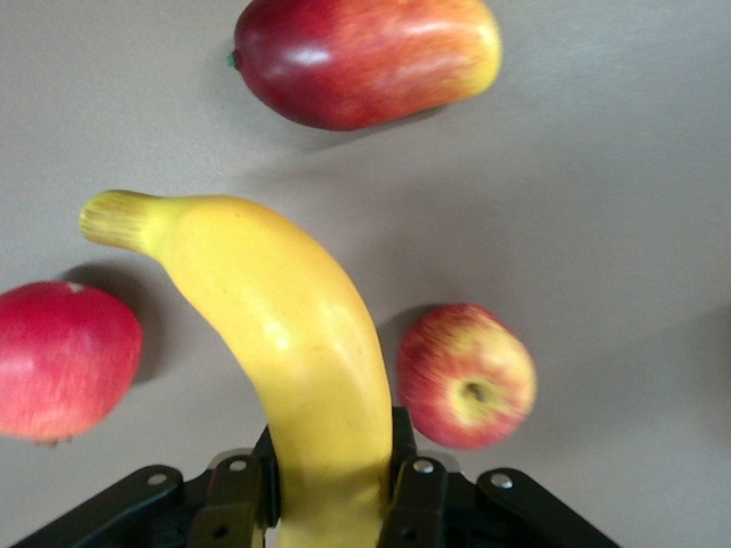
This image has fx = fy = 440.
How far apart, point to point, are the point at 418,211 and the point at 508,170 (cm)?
approximately 5.7 cm
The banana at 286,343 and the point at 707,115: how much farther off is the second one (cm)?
approximately 14.7 cm
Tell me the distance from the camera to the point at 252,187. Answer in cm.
approximately 24.8 cm
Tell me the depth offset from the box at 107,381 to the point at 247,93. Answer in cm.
can't see any box
